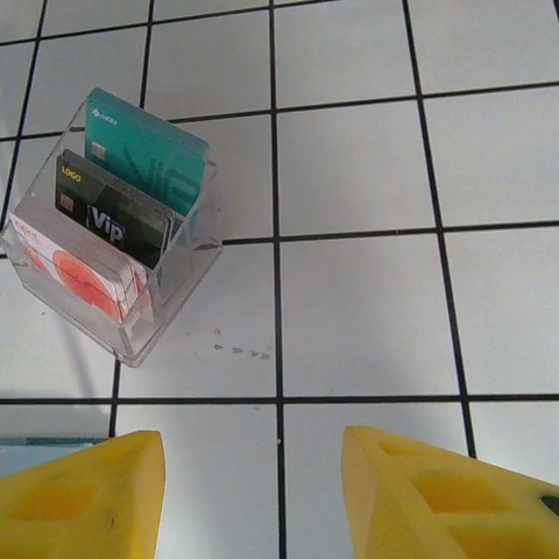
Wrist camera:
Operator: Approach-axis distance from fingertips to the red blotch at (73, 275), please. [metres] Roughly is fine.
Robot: Approx. 0.17 metres
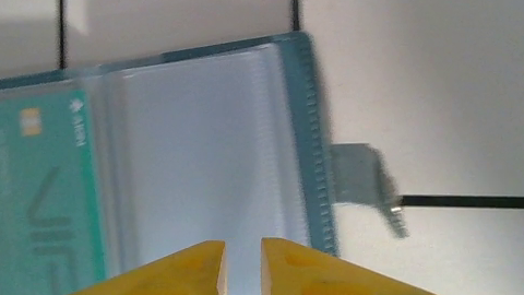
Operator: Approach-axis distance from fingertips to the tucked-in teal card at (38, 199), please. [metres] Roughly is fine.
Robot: Approx. 0.07 metres
